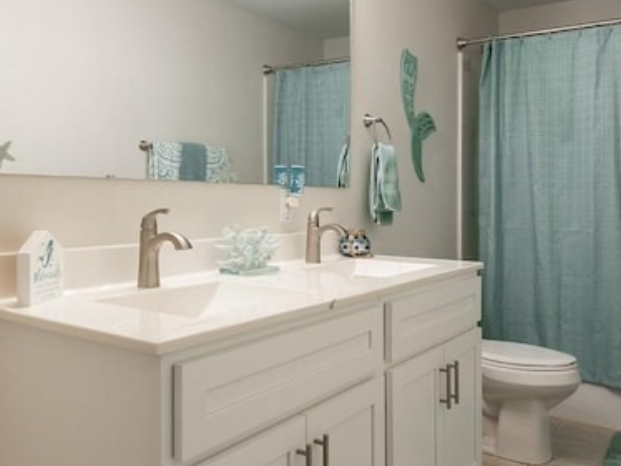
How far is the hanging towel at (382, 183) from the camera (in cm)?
239.1
